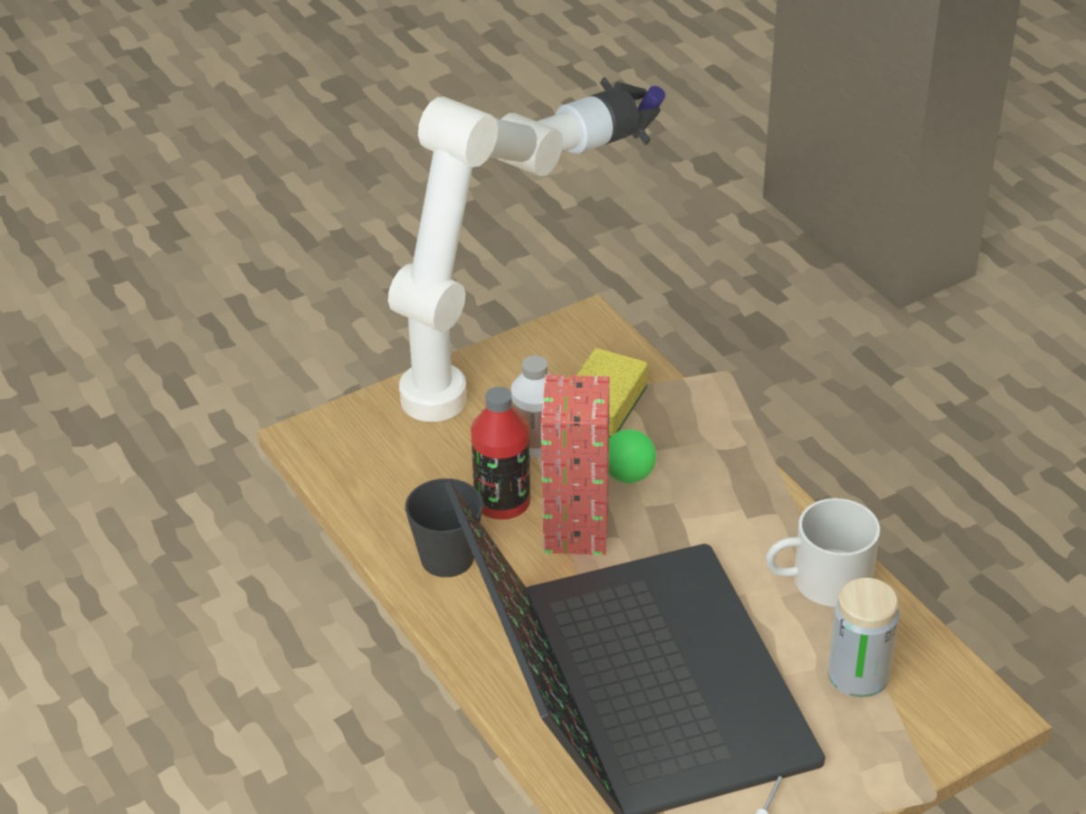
[request] Depth comparison between the bottle at (x=501, y=457) and the cylinder at (x=652, y=99): which is farther?
[reply] cylinder
[request] Calculate the distance from the cylinder at (x=652, y=99) to the bottle at (x=501, y=457). (in m) Digits only.
[reply] 0.63
[request] I'd like to know which is nearer the camera: the mug at (x=833, y=535) or the surface at (x=237, y=150).
[reply] mug at (x=833, y=535)
[request] Please estimate how far the surface at (x=237, y=150) lies from the mug at (x=833, y=535). (in m) Digits only.
[reply] 2.26
